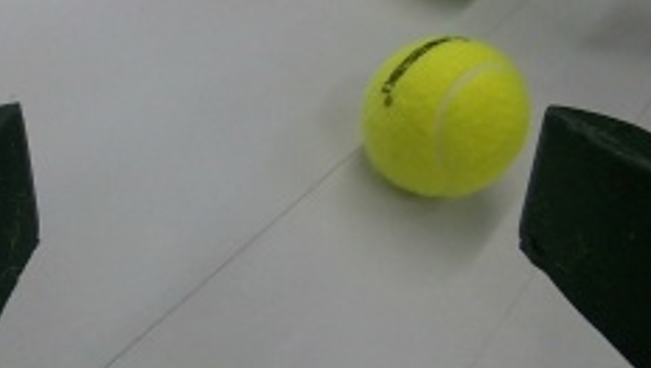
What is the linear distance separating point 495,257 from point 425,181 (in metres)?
0.047

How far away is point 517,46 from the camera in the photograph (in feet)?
1.228

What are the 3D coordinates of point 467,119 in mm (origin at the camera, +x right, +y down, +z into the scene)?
(51, -24, 233)

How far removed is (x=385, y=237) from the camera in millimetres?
258

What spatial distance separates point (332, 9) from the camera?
358 mm

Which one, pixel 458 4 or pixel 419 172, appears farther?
pixel 458 4

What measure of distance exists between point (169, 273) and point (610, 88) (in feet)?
0.896

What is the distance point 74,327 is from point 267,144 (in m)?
0.118

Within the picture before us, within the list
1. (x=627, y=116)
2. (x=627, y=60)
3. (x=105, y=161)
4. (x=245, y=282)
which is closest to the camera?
(x=245, y=282)

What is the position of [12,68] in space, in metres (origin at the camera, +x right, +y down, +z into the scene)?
(-0.147, -0.055, 0.270)

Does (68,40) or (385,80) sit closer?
(385,80)

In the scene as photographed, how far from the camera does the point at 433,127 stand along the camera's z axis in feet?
0.770

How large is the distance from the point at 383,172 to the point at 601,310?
17.3cm

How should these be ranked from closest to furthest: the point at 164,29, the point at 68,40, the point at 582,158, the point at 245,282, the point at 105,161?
the point at 582,158
the point at 245,282
the point at 105,161
the point at 68,40
the point at 164,29

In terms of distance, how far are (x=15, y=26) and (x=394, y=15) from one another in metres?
0.211

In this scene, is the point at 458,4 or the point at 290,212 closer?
the point at 290,212

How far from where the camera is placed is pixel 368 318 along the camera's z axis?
230 millimetres

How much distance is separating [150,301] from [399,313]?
9.3cm

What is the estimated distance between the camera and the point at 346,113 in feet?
0.992

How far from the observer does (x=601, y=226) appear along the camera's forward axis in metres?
0.090

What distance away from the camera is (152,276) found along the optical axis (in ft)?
0.718

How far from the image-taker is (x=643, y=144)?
89 millimetres

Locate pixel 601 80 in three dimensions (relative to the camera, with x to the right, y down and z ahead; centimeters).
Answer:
(15.4, -5.9, 36.9)
